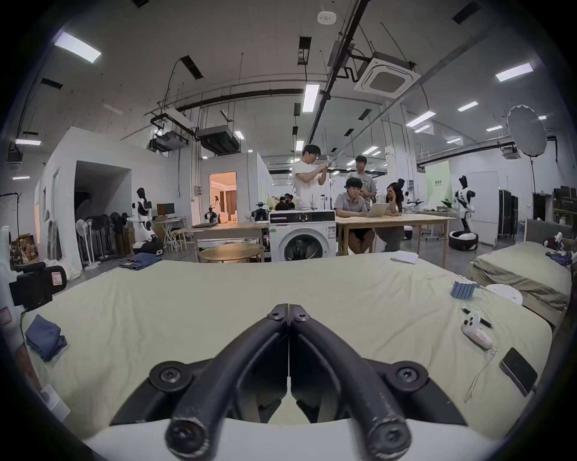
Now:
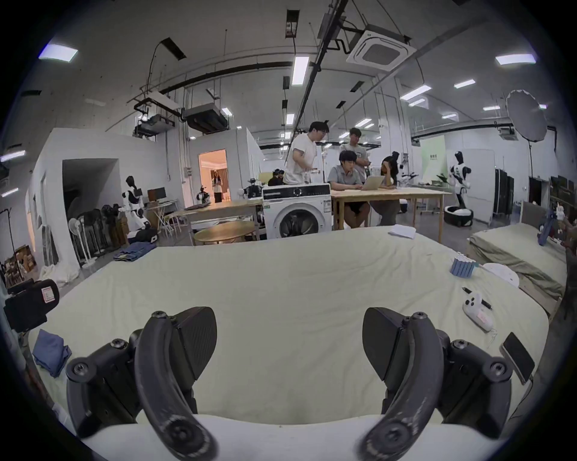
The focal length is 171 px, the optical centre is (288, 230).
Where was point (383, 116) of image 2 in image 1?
[390, 143]
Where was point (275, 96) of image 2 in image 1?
[286, 122]
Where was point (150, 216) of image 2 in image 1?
[157, 229]
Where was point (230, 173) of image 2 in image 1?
[238, 195]
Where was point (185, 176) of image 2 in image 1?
[194, 195]
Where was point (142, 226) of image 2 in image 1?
[148, 238]
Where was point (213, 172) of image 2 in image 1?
[222, 193]
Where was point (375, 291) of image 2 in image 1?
[373, 313]
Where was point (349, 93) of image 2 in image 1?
[357, 121]
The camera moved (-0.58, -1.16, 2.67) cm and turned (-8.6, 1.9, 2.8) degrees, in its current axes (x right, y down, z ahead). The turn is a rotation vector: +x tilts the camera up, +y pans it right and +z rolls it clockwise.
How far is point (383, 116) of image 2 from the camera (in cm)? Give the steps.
In image 1: (390, 143)
Lens distortion: too large to triangulate
Depth by eye ≈ 491.0 cm
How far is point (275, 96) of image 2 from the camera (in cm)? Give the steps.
In image 1: (286, 122)
Lens distortion: too large to triangulate
Depth by eye ≈ 631.3 cm
